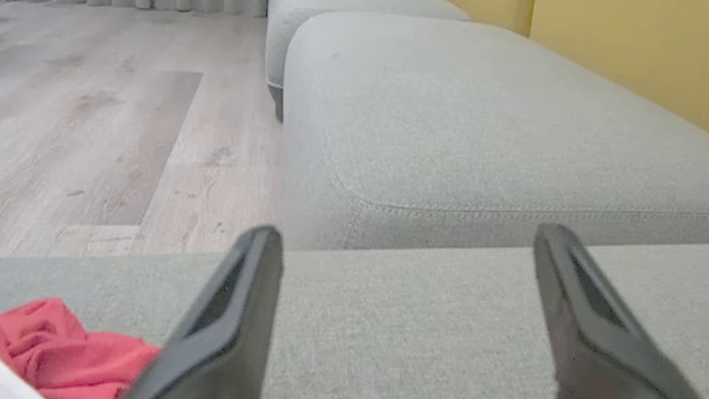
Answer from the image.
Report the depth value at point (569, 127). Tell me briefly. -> Estimated at 0.73 m.
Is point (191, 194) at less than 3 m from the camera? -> Yes.
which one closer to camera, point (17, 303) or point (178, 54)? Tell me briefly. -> It looks like point (17, 303) is nearer.
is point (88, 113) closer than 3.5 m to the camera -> Yes.
